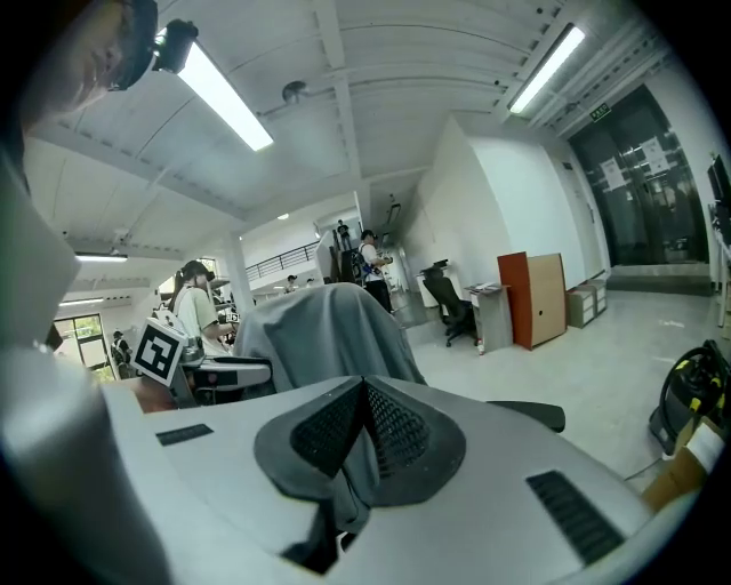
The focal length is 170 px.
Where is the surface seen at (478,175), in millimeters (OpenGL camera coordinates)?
(1308, 1338, -1544)

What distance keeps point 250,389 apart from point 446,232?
3290 millimetres

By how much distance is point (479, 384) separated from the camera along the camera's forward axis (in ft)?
4.166

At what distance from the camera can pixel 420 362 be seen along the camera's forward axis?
202.0 centimetres

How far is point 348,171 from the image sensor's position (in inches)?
96.38

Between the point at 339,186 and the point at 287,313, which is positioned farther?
the point at 339,186

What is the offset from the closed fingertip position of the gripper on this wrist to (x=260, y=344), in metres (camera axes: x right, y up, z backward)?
(-0.184, -0.045, -0.178)

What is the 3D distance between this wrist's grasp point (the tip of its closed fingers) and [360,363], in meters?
0.310

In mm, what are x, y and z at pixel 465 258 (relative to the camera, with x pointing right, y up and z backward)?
(1572, 512, -2426)

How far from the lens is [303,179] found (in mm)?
2318

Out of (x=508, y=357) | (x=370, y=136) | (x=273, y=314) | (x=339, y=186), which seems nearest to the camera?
(x=273, y=314)

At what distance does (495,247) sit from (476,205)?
0.572 metres

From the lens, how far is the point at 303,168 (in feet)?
6.783

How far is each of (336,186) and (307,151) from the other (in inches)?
30.85

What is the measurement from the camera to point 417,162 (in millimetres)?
2492

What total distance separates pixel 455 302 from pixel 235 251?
3.613 m

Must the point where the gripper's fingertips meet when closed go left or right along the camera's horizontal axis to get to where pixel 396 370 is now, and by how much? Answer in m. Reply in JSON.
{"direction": "right", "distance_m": 0.093}

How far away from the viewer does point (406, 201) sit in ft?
13.157

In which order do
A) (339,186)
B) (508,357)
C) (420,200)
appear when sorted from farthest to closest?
(420,200) > (339,186) > (508,357)

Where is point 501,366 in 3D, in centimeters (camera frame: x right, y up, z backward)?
(135.7, -73.2, -135.2)

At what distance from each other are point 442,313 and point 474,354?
0.727 metres

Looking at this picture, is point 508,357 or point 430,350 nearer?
point 508,357

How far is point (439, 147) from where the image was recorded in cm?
199.3

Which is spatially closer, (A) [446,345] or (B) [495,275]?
(B) [495,275]

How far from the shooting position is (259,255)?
5235 mm

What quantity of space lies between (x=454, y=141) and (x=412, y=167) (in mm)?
890

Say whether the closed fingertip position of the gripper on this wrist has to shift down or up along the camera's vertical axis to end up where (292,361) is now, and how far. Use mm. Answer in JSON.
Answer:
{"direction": "down", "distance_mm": 88}
